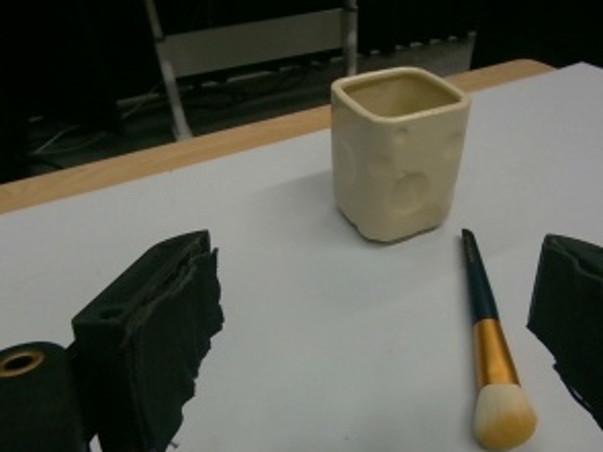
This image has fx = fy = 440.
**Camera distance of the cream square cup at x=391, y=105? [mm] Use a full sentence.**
In this image, the depth of the cream square cup at x=391, y=105 is roughly 355 mm.

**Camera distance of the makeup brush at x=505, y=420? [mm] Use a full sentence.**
In this image, the depth of the makeup brush at x=505, y=420 is roughly 221 mm.

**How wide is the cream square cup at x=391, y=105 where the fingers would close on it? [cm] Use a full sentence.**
The cream square cup at x=391, y=105 has a width of 9.2 cm.

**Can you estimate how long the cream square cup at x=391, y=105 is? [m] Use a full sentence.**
At full length, the cream square cup at x=391, y=105 measures close to 0.131 m.

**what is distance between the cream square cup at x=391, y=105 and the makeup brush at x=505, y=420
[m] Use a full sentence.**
A string stretched from the cream square cup at x=391, y=105 to the makeup brush at x=505, y=420 would measure 0.244 m.

